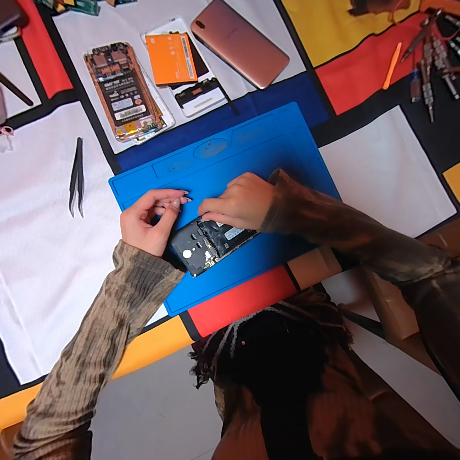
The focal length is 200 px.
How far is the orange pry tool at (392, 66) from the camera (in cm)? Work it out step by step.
Edges: (400, 42), (384, 90)
True span across the view ≈ 8.5 cm
Span in pixels = √((400 − 384)² + (90 − 42)²) = 51 px
Distance = focal length × true span ÷ span in pixels = 200 × 8.5 ÷ 51 = 33.3 cm
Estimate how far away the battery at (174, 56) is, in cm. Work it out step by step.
Edges: (165, 34), (177, 84)
True span across the view ≈ 8.0 cm
Span in pixels = √((177 − 165)² + (84 − 34)²) = 51 px
Distance = focal length × true span ÷ span in pixels = 200 × 8.0 ÷ 51 = 31.4 cm
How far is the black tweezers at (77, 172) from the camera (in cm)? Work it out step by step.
Edges: (76, 140), (74, 216)
True span across the view ≈ 11.4 cm
Span in pixels = √((76 − 74)² + (216 − 140)²) = 76 px
Distance = focal length × true span ÷ span in pixels = 200 × 11.4 ÷ 76 = 30.0 cm
